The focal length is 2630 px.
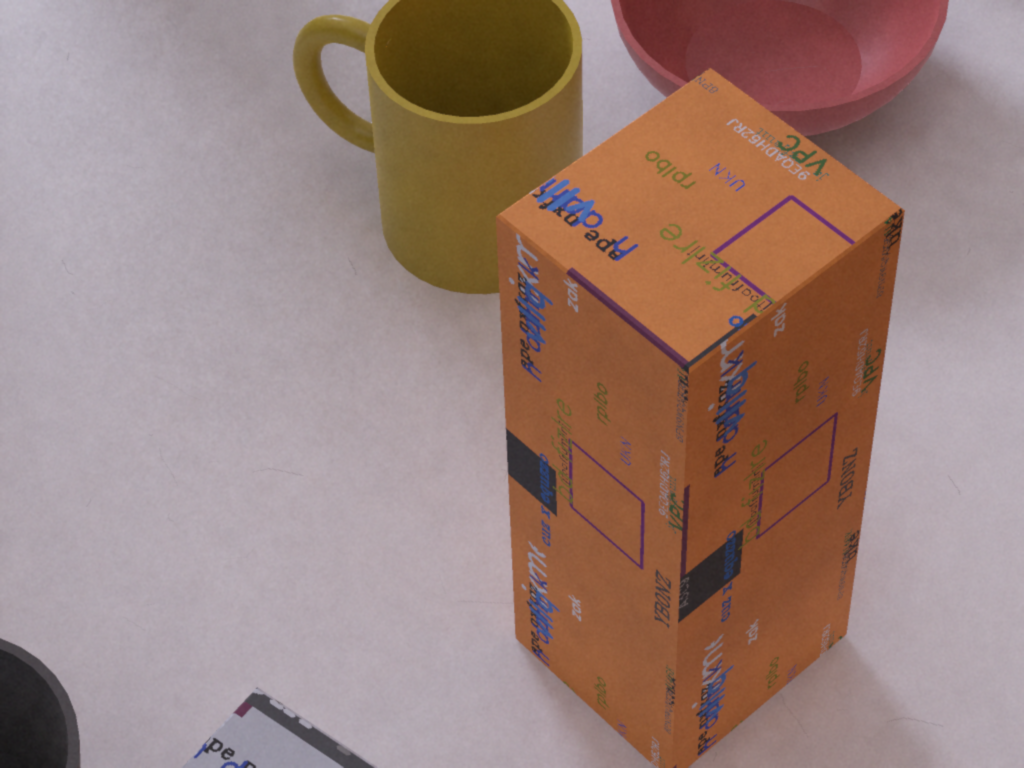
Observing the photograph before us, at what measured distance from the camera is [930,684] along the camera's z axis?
817 millimetres

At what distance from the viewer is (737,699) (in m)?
0.795

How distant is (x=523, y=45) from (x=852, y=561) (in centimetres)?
23.1

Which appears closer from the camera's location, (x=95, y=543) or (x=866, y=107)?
(x=95, y=543)

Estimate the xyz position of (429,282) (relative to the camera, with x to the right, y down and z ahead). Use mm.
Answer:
(-29, -36, 922)

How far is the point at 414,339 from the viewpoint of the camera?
2.977 feet

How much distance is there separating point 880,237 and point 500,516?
0.751ft

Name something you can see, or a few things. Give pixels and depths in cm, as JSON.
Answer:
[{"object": "mug", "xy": [447, 155], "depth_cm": 86.5}]

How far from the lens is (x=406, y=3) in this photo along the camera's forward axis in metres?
0.891

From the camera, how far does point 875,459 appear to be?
871 mm

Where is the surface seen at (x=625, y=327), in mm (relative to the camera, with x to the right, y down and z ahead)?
(28, -14, 652)

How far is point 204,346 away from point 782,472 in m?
0.265

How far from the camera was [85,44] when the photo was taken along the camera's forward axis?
1.000m

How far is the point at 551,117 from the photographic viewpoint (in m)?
0.864

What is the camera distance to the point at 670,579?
0.716m

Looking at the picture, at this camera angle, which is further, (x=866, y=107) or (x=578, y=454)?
(x=866, y=107)

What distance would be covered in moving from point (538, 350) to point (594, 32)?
1.065ft

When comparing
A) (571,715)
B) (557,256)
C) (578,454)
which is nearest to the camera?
(557,256)
